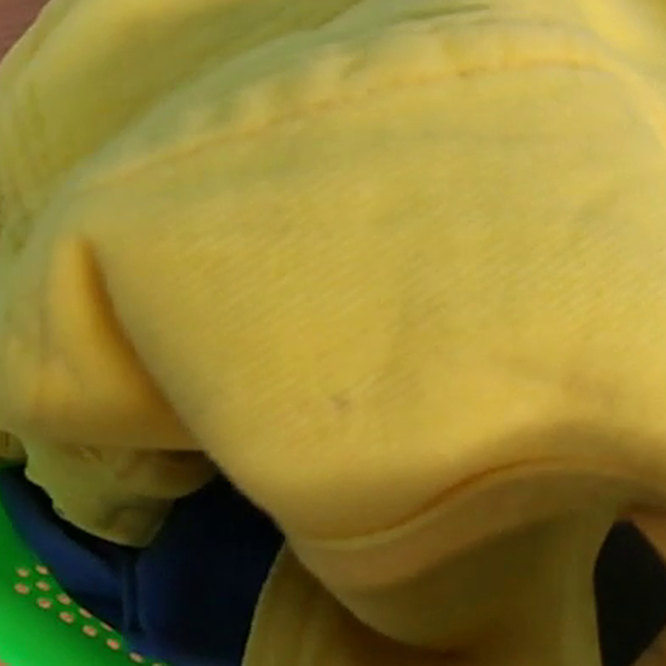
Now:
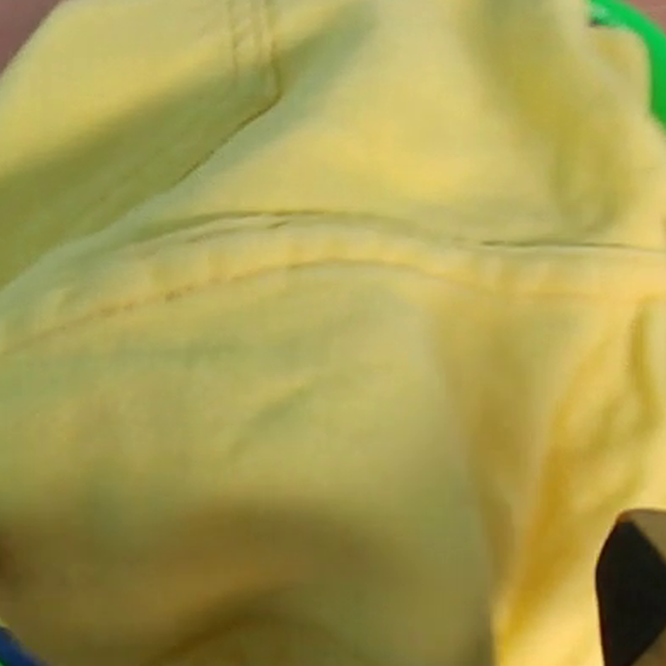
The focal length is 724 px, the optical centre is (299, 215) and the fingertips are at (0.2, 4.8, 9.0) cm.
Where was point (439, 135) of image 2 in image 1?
[604, 1]
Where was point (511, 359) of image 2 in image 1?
out of view
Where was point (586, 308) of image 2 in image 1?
out of view
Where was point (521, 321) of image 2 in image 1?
out of view
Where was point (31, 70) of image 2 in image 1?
out of view
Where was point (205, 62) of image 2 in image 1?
out of view
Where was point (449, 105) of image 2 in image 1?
out of view
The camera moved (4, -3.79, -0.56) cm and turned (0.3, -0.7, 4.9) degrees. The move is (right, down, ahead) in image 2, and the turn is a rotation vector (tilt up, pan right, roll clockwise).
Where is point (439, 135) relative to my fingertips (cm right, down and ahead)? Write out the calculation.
In image 1: (604, 1)
Lens distortion: too large to triangulate
Depth by eye ~ 15.9 cm
Right of the camera = (x - centre x) * depth / focal length = (439 - 299) * 15.9 / 724 = 3.1 cm
Down from the camera = (y - centre y) * depth / focal length = (135 - 215) * 15.9 / 724 = -1.8 cm
Offset = (right, down, depth) - fingertips = (3.1, -1.8, 15.9) - (0.2, 4.8, 9.0) = (2.9, -6.6, 6.9) cm
Is that point where the fingertips would close? no
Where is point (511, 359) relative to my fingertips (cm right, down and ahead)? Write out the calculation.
In image 1: out of view, so can't triangulate
Depth by eye ~ 13.6 cm
Right of the camera ~ 4.2 cm
Down from the camera ~ 2.8 cm
Offset = (right, down, depth) - fingertips = (4.2, 2.8, 13.6) - (0.2, 4.8, 9.0) = (4.0, -2.0, 4.6) cm
Is that point where the fingertips would close? no
